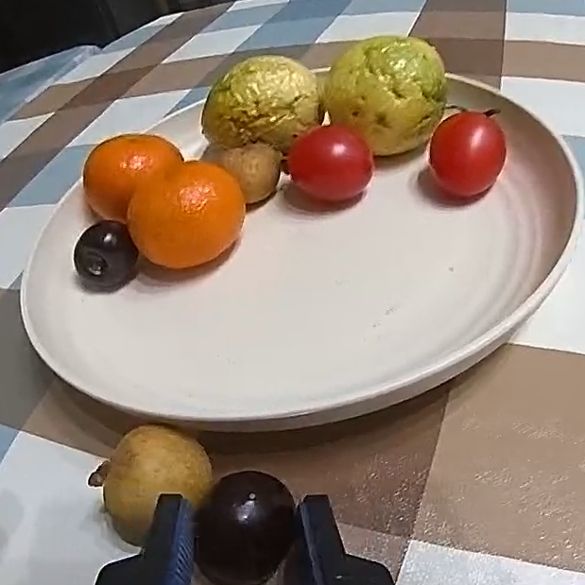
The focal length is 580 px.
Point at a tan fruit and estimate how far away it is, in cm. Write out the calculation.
Position in the image: (158, 460)
Endpoints: (106, 507), (198, 445)
Span in pixels = √((198 − 106)² + (507 − 445)²) = 111 px
True span ≈ 2.8 cm
Depth = focal length × true span / span in pixels = 580 × 2.8 / 111 = 14.6 cm
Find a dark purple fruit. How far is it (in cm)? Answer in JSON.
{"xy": [248, 520], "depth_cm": 12.5}
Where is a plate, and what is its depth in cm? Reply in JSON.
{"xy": [332, 315], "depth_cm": 18.4}
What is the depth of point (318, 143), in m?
0.20
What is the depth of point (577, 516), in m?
0.12
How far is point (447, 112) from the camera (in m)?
0.22
